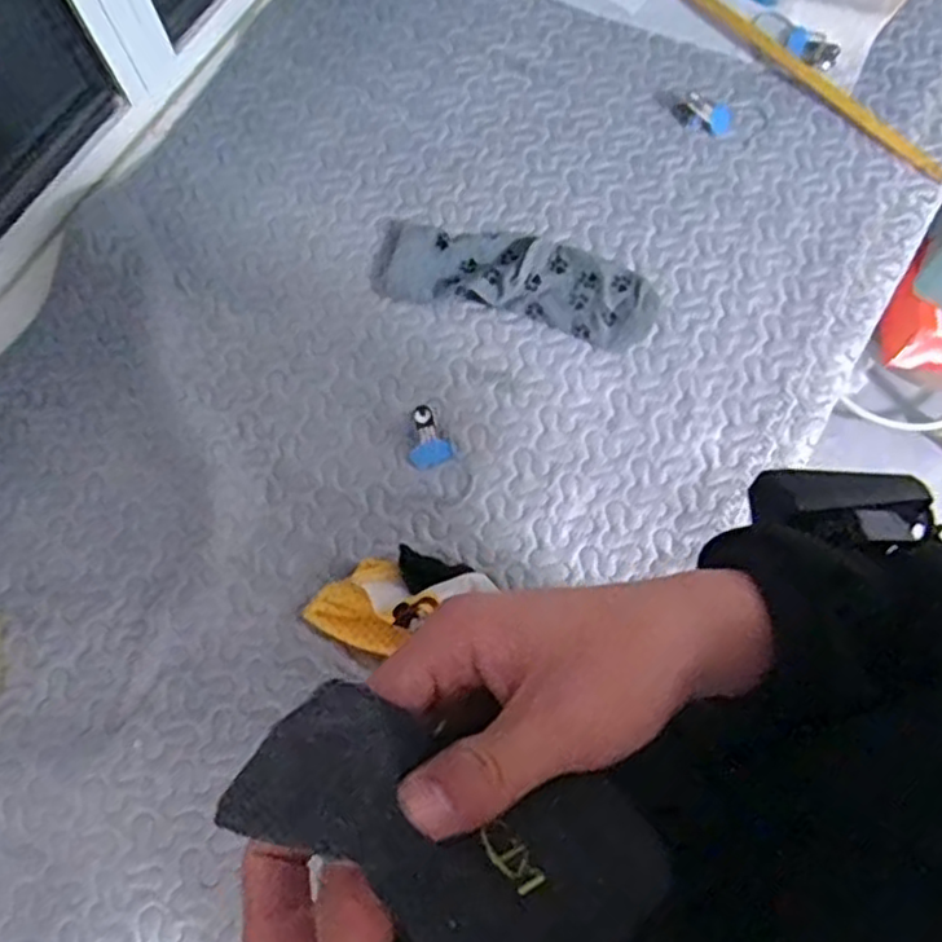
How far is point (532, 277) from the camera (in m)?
0.781
